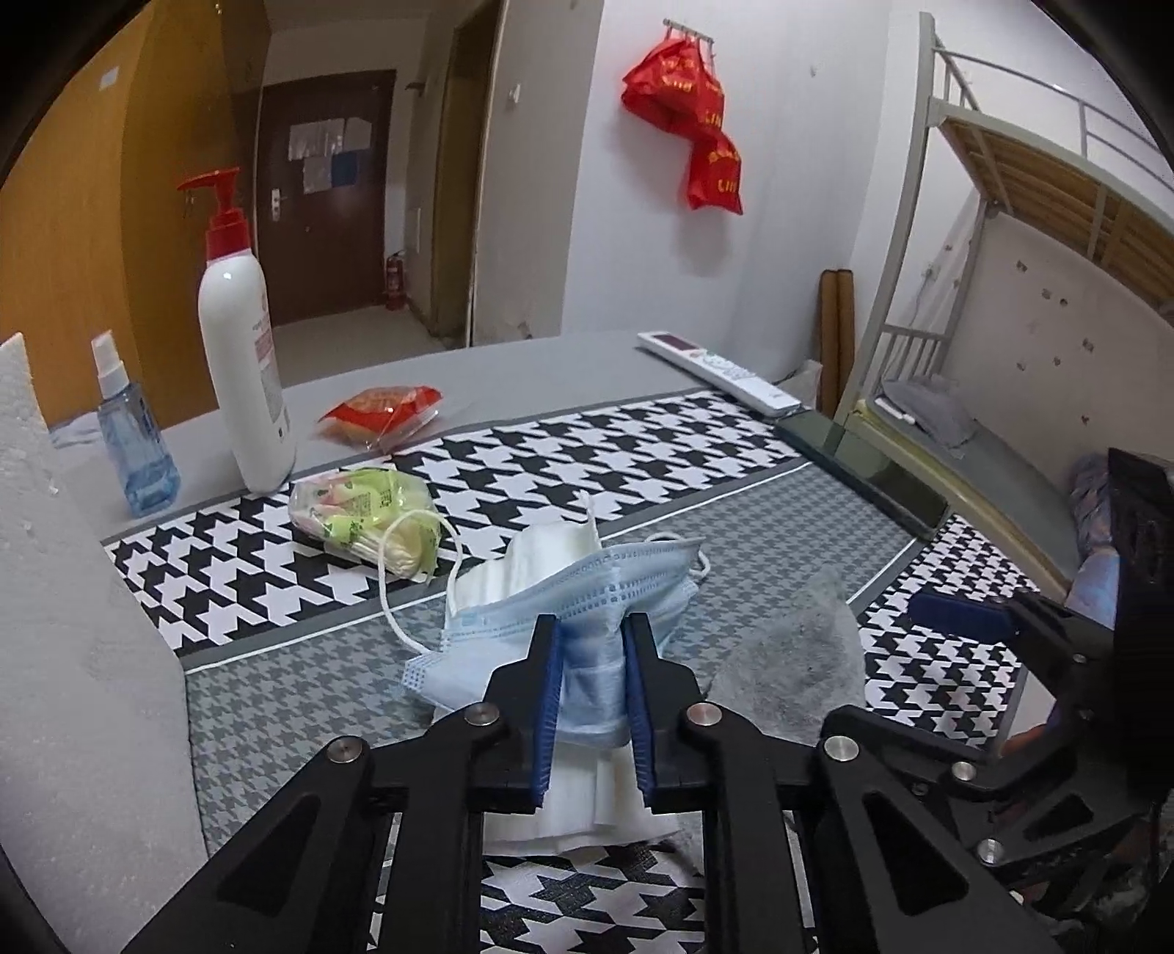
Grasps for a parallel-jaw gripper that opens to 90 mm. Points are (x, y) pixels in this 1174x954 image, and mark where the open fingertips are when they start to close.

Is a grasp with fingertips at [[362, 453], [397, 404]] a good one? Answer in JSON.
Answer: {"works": true}

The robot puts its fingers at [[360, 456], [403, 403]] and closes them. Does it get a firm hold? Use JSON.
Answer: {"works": true}

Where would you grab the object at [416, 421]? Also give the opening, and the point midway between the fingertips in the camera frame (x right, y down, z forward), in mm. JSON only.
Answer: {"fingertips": [[358, 455], [456, 406]], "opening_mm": 88, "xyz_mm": [-124, -57, 291]}

